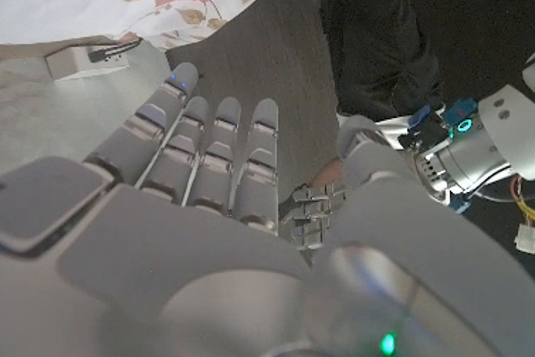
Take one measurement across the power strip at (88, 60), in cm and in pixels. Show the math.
Real size ≈ 14.3 cm
Edge pixels: (48, 65), (125, 56)
Size in pixels = √((125 - 48)² + (65 - 56)²) = 78 px
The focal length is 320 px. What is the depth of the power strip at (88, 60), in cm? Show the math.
Depth = focal length × real size / size in pixels = 320 × 14.3 / 78 = 58.7 cm
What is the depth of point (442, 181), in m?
0.31
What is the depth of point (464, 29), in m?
0.87
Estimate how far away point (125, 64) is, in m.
0.67
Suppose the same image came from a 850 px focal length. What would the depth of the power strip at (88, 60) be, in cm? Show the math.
Depth = focal length × real size / size in pixels = 850 × 14.3 / 78 = 155.8 cm
